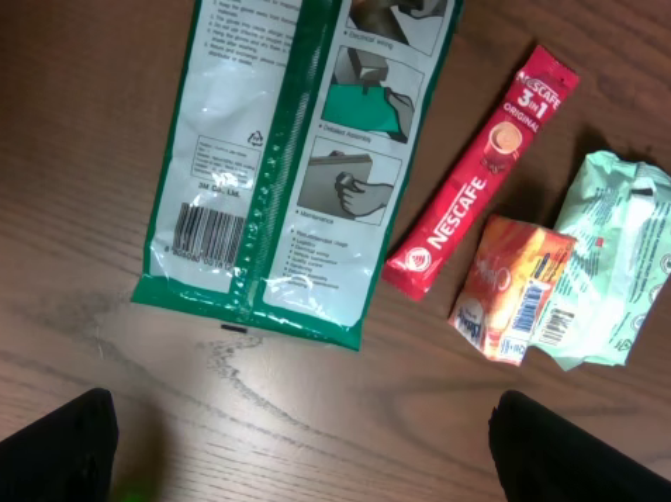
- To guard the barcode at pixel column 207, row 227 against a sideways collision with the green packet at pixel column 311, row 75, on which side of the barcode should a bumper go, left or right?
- right
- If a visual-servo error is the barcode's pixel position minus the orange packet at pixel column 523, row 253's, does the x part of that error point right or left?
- left
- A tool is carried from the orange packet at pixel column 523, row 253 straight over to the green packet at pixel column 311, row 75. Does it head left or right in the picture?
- left
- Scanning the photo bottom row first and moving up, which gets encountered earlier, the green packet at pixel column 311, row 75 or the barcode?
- the barcode
